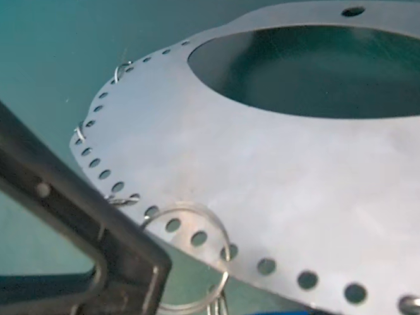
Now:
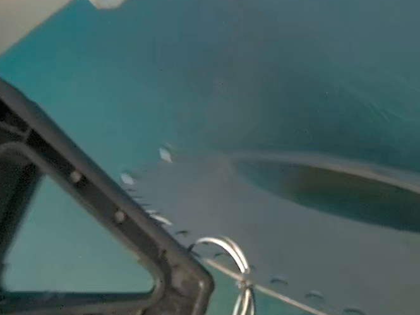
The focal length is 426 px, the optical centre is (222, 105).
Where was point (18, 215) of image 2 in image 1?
moved
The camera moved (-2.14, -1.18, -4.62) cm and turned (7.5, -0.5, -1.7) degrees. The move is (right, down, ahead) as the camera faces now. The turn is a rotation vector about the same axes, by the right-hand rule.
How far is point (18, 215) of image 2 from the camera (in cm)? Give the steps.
In image 1: it moved, so can't triangulate
Depth by eye ~ 11.8 cm
